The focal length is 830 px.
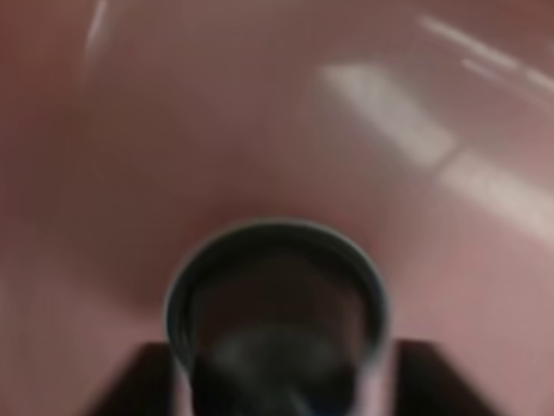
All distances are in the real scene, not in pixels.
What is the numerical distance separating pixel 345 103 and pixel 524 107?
3.0 cm

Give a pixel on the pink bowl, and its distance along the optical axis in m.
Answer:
(25, 137), 0.135 m

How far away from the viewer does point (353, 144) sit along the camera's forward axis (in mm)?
139

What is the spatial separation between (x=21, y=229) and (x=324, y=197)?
5.1cm

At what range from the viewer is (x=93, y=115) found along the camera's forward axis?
0.444ft

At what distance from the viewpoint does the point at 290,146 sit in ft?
0.454

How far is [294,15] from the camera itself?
13.4cm

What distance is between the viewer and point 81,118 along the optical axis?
0.135 meters

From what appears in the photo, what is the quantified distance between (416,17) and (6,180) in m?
0.072

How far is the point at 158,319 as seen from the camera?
0.469ft

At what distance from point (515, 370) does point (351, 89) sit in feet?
0.190

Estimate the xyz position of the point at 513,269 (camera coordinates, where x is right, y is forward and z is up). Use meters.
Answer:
(0.041, 0.145, -0.011)

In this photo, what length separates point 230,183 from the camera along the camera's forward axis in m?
0.139

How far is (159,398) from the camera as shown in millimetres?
112

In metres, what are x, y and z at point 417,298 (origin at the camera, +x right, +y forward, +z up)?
(0.024, 0.145, -0.016)
